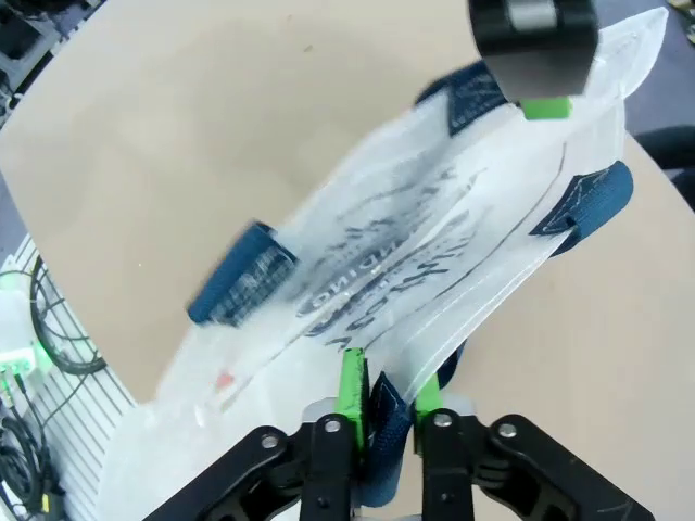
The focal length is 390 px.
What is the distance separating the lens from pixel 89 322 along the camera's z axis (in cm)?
38.0

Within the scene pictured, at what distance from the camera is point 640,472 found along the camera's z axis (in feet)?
1.078

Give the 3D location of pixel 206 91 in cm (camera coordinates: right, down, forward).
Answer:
(-16.0, -19.9, 39.6)

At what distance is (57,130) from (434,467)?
1.897 feet

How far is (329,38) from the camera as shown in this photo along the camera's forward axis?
1.284 feet

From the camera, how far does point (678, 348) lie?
1.103 feet

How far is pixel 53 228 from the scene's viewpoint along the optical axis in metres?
0.395

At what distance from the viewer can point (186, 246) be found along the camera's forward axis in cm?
38.2

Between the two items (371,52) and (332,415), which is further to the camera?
(371,52)

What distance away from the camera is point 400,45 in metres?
0.384

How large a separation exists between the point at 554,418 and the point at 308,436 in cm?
34.8

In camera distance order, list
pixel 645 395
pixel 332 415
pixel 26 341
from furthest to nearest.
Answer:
pixel 26 341
pixel 645 395
pixel 332 415

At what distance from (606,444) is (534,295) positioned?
196 millimetres

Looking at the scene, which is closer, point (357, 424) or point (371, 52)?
point (357, 424)

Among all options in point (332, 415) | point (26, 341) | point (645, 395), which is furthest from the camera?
point (26, 341)

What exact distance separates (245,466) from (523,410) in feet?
1.125

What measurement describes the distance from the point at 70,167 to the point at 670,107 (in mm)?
2120

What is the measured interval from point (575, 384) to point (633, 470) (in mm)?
157

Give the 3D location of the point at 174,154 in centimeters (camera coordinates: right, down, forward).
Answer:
(-19.0, -12.4, 39.2)

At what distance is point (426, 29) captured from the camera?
1.259 feet

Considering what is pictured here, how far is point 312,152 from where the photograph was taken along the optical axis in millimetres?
381

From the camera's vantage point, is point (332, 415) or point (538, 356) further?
point (538, 356)

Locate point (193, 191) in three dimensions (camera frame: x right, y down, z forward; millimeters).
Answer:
(-161, -80, 386)
